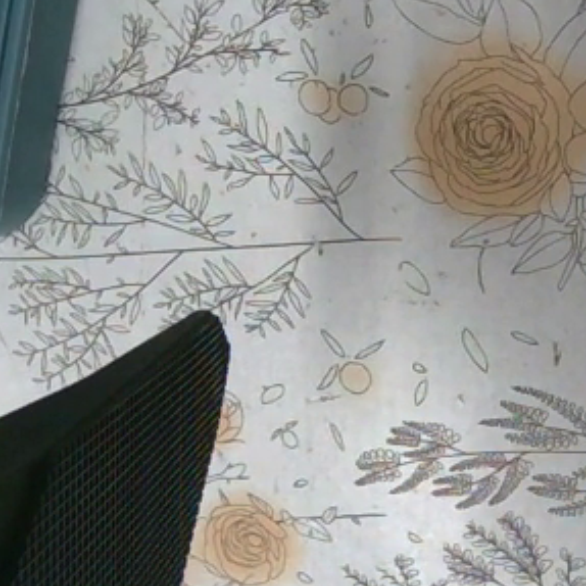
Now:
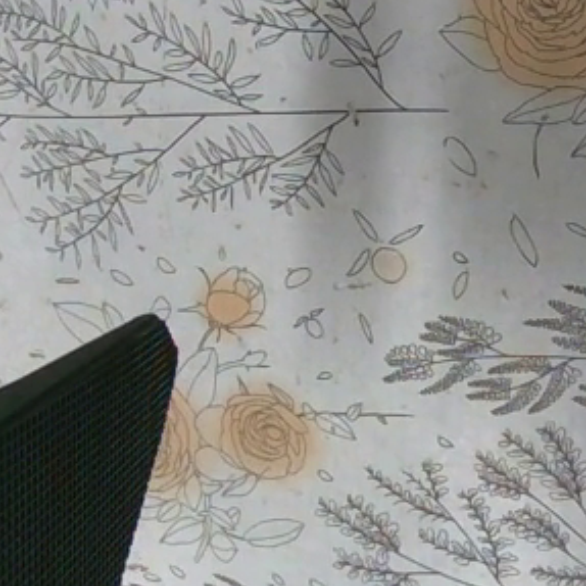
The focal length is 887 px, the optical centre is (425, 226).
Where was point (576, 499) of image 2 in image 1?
[537, 581]
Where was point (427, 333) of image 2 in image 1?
[393, 438]
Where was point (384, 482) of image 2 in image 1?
[361, 580]
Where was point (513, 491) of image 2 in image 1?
[480, 578]
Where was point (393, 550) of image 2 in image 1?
out of view
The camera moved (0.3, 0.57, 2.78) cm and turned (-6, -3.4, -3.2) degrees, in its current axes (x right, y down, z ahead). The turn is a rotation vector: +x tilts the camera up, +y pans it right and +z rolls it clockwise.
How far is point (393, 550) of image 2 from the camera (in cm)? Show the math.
In image 1: out of view, so can't triangulate
Estimated depth ≈ 24.2 cm
